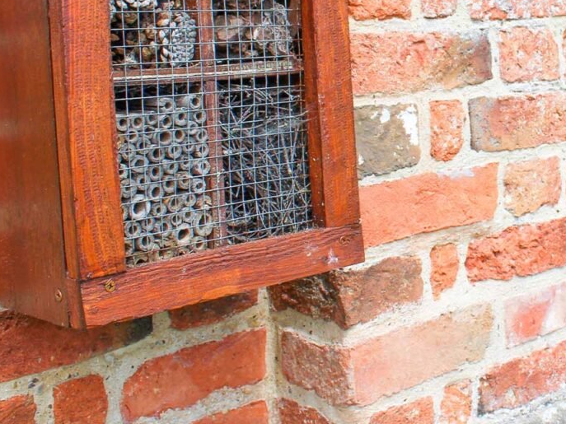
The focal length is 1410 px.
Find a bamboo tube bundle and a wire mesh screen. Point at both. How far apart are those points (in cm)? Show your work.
Bamboo tube bundle: pixel (163, 174), depth ≈ 112.3 cm
Wire mesh screen: pixel (205, 80), depth ≈ 113.5 cm
Gap in the image plane ≈ 8.1 cm
Depth gap = 113.5 − 112.3 = 1.2 cm
Straight-line distance = √(gap in the image plane² + depth gap²) = √(8.1² + 1.2²) = 8.2 cm
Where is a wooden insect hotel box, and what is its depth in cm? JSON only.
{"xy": [151, 61], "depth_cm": 112.1}
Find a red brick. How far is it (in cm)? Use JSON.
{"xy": [383, 362], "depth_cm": 132.8}
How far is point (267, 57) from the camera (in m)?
1.199
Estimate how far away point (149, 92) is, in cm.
112.1
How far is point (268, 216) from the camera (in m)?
1.200
